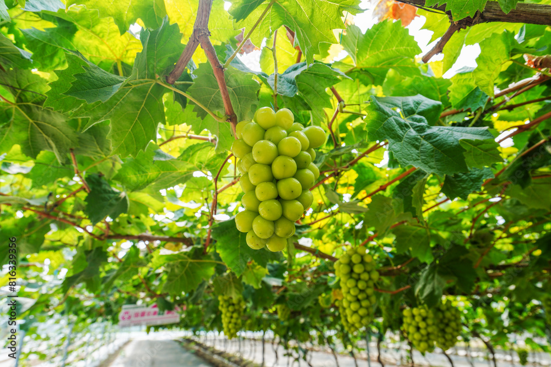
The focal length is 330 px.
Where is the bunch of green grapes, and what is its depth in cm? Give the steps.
Location: (274, 175)
Edge pixels: (268, 248), (282, 108)
Apparent span = √((282 - 268)² + (248 - 108)²) = 141 px
Real span ≈ 17.8 cm
Distance = focal length · real span / apparent span = 330 · 17.8 / 141 = 41.7 cm
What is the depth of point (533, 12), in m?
0.465
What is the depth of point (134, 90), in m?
0.510
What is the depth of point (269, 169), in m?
0.419
